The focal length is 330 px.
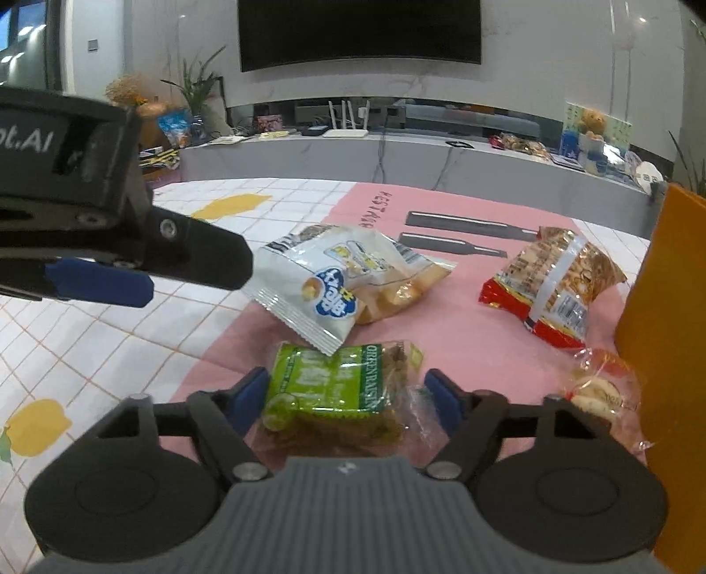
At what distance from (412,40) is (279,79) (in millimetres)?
756

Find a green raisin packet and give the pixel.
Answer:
(331, 389)

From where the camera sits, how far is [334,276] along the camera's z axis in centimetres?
16.9

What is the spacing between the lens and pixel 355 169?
1424mm

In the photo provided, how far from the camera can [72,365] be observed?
17.5cm

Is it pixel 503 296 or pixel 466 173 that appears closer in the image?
pixel 503 296

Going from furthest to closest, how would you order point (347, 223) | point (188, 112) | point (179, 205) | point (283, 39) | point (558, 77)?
point (188, 112) > point (283, 39) > point (558, 77) > point (179, 205) > point (347, 223)

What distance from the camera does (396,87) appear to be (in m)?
1.368

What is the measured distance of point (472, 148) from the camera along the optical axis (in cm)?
122.7

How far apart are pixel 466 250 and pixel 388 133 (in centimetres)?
136.4

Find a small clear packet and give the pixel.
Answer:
(600, 389)

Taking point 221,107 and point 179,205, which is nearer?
point 179,205

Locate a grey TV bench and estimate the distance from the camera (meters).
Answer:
(397,155), 1.327 meters

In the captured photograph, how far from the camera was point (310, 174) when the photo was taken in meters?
1.499

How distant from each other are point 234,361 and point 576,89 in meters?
1.785

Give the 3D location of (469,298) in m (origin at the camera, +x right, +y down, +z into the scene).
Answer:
(0.085, -0.001, 0.225)

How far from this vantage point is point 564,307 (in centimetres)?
17.2

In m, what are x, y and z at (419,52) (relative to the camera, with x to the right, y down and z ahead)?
(0.310, -1.108, 1.154)

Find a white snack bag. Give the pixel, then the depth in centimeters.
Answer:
(336, 283), 16.6 centimeters

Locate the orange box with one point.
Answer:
(662, 309)

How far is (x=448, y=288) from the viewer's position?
235mm

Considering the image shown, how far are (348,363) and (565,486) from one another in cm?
9.1
